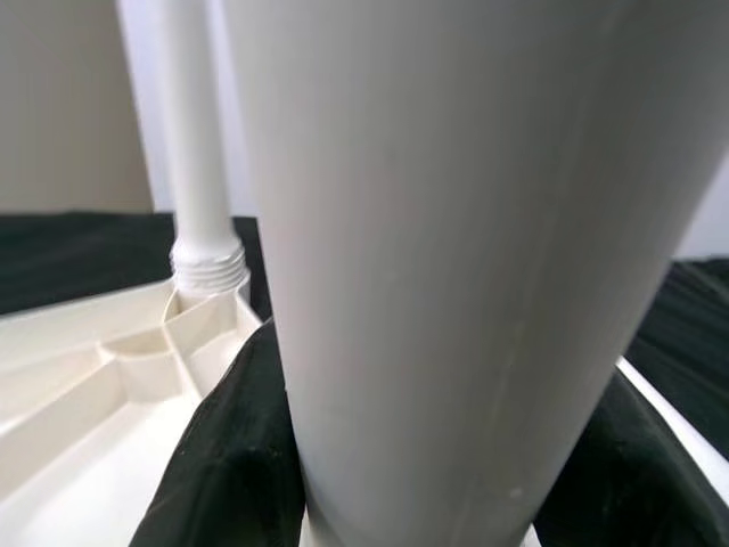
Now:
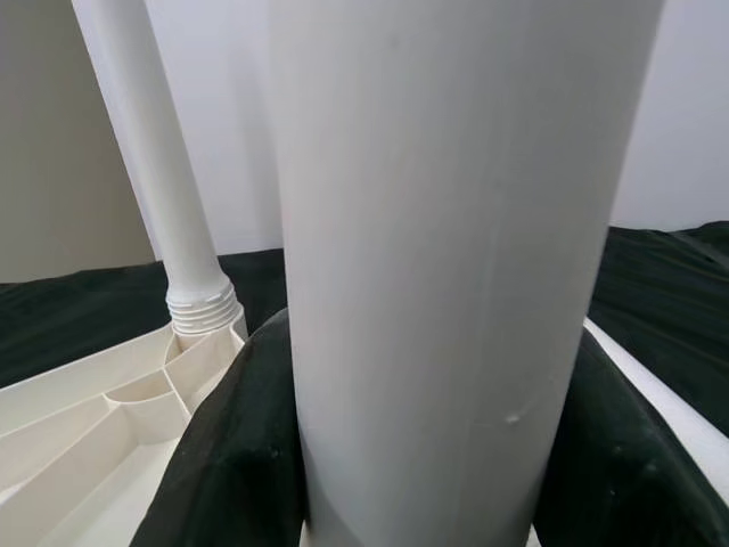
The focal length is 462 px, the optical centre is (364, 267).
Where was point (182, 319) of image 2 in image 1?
[187, 277]
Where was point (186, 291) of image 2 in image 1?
[194, 248]
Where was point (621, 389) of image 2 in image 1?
on the gripper
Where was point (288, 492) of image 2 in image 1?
on the gripper
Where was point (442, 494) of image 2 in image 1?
out of view
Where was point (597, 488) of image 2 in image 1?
on the gripper
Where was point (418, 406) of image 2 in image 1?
out of view
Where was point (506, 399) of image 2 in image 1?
out of view
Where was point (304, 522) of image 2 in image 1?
on the gripper
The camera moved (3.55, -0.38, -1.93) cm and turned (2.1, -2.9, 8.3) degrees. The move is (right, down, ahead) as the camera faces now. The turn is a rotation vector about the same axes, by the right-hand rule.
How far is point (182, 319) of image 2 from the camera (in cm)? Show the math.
In image 1: (187, 277)
Lens distortion: small
With the camera's turn undone = (187, 277) rotated by (-2.1, 2.9, -8.3) degrees = (217, 317)
Parallax in x = 217 − 182 = 35 px
Pixels from centre = 217 − 364 = -147 px
Depth = (focal length × move right − pixels from centre × move ahead) / parallax = (462 × 3.55 − (-147) × (-1.93)) / 35 = (1640.1 − 283.71) / 35 = 1356.39 / 35 = 38.8 cm
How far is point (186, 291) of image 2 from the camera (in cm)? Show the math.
In image 1: (194, 248)
Lens distortion: small
With the camera's turn undone = (194, 248) rotated by (-2.1, 2.9, -8.3) degrees = (220, 288)
Parallax in x = 220 − 186 = 34 px
Pixels from centre = 220 − 364 = -144 px
Depth = (focal length × move right − pixels from centre × move ahead) / parallax = (462 × 3.55 − (-144) × (-1.93)) / 34 = (1640.1 − 277.92) / 34 = 1362.18 / 34 = 40.1 cm
